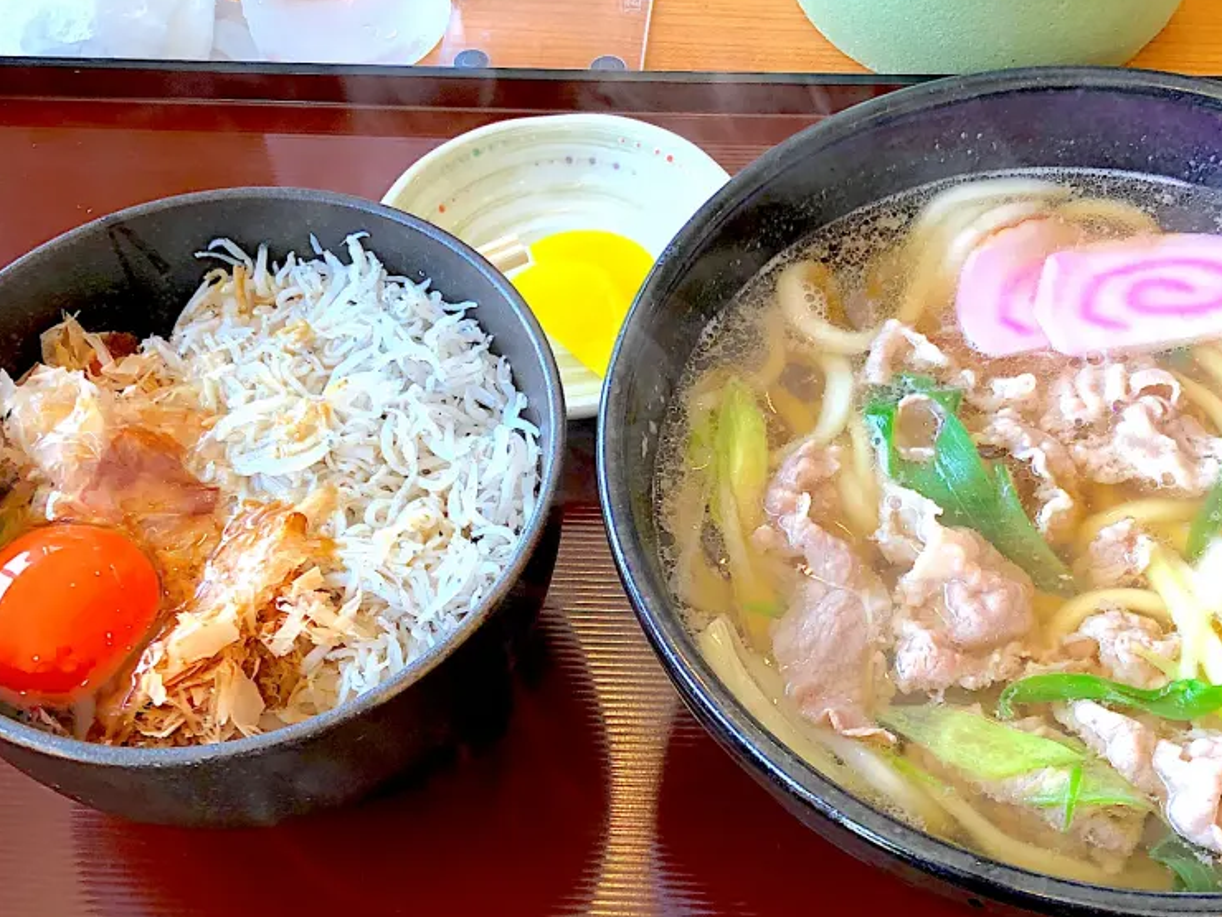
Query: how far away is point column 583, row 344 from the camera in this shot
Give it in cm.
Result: It's about 49.6 cm away.
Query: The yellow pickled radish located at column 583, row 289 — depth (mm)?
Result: The depth is 502 mm.
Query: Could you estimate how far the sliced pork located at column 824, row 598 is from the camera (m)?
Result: Somewhere near 0.420 m.
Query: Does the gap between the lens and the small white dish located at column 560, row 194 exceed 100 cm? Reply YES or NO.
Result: NO
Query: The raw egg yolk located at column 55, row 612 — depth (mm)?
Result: Estimated at 412 mm.
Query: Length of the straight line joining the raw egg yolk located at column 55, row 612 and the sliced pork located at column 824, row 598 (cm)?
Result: approx 15.3 cm
